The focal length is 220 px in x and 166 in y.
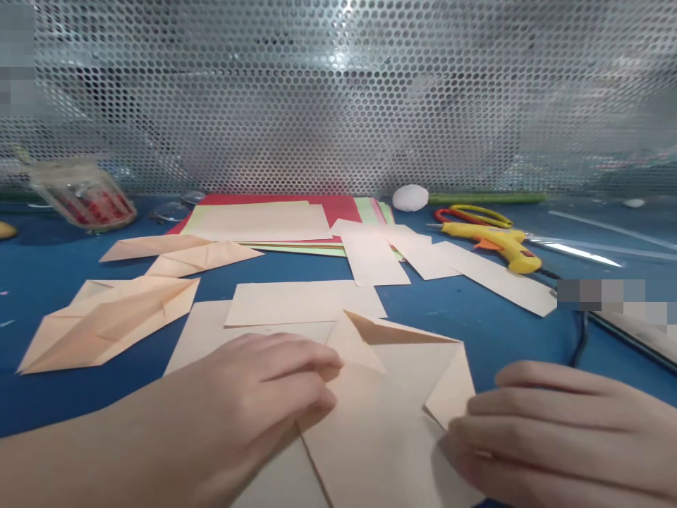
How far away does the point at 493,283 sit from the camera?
272 mm

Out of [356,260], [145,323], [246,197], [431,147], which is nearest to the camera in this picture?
[145,323]

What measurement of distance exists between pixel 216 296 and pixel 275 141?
44.1 centimetres

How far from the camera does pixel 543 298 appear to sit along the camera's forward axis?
10.24 inches

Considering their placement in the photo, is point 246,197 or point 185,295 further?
point 246,197

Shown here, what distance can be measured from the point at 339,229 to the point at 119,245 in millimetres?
280

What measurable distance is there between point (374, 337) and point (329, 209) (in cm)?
30.0

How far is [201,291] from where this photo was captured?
22.4cm

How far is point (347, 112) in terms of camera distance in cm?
43.2

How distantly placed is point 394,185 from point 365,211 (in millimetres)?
195

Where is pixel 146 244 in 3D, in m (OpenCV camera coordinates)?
(-0.228, -0.015, 0.244)

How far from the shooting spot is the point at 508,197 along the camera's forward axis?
0.476m

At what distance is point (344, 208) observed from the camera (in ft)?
1.359

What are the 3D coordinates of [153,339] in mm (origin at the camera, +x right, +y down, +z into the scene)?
(-156, 96, 175)

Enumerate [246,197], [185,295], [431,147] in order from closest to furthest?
[185,295] → [246,197] → [431,147]

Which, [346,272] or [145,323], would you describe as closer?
[145,323]

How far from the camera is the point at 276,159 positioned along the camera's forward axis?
48.5 cm

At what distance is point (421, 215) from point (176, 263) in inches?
15.46

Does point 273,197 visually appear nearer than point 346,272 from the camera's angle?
No

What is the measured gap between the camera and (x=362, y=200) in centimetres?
45.5

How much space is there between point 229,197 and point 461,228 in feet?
1.364

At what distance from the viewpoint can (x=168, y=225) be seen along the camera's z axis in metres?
0.336

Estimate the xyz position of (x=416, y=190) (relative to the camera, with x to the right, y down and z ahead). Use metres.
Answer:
(0.134, -0.145, 0.402)
